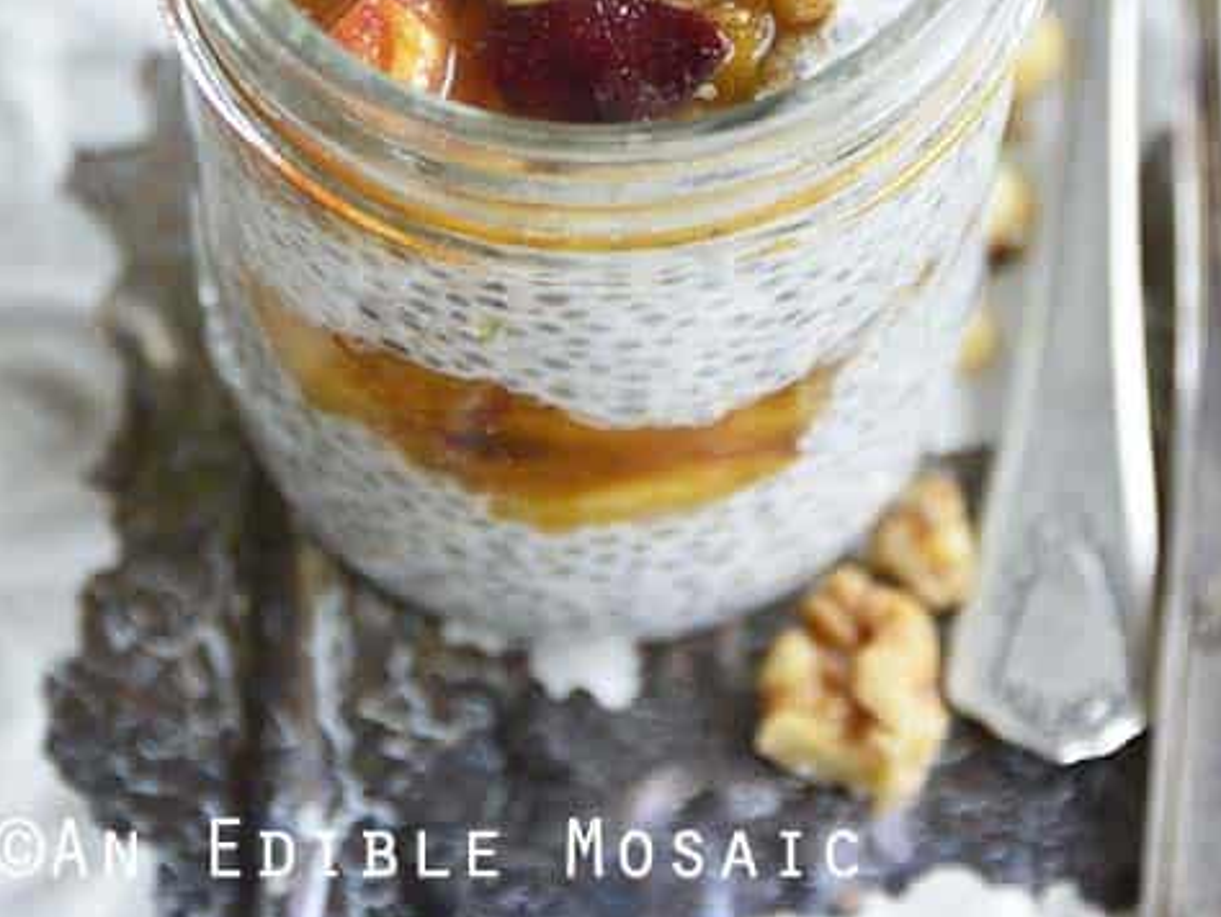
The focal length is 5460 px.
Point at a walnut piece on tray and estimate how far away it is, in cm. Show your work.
Location: (856, 689)
Edges: (848, 562), (877, 807)
Size in the image = sqrt((877 - 848)**2 + (807 - 562)**2) = 247 px
True size ~ 2.2 cm
Distance from the camera = focal length * true size / size in the image = 5460 * 2.2 / 247 = 48.6 cm
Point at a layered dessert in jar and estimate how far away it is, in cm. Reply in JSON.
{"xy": [611, 11], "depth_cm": 43.0}
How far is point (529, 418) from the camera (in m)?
0.45
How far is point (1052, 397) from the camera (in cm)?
49.8
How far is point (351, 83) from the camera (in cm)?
42.2
